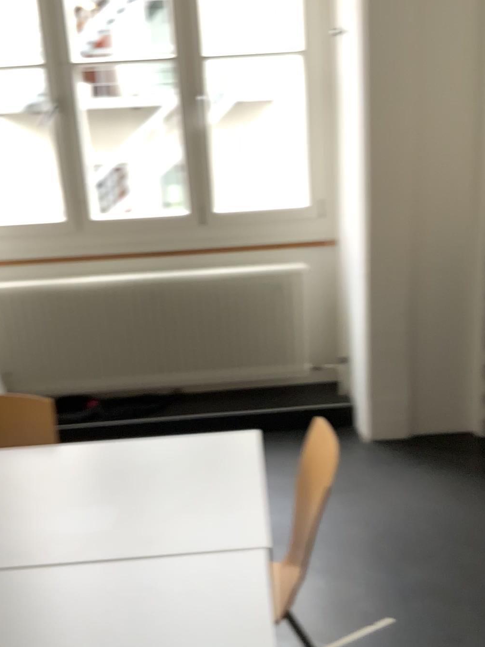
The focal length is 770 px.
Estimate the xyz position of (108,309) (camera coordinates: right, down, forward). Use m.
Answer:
(-0.68, -0.07, 3.95)

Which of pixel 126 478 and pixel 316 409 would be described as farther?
pixel 316 409

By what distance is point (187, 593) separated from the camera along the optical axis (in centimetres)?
144

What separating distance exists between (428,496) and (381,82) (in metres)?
1.77

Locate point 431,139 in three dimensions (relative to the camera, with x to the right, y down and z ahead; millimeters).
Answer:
(836, -809, 3424)

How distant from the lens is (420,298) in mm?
3626

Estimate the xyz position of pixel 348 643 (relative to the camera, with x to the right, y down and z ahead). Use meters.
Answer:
(0.33, 0.98, 2.34)

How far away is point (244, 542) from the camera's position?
1.60 metres

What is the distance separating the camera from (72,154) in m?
3.83

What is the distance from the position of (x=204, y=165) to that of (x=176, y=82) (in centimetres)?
41

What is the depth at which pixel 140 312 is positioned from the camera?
13.0ft

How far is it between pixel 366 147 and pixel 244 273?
940 millimetres

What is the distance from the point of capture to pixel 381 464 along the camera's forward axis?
11.6ft

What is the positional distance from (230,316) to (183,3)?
152cm

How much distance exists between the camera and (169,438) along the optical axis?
2136mm

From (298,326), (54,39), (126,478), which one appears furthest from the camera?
(298,326)

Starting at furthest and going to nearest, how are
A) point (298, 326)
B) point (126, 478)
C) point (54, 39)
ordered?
point (298, 326) > point (54, 39) > point (126, 478)

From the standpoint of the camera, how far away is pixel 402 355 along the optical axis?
3.68 meters

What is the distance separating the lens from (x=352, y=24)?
3246 mm

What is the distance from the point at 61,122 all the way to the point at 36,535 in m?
2.59

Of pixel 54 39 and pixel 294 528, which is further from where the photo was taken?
pixel 54 39

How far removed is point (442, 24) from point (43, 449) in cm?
242
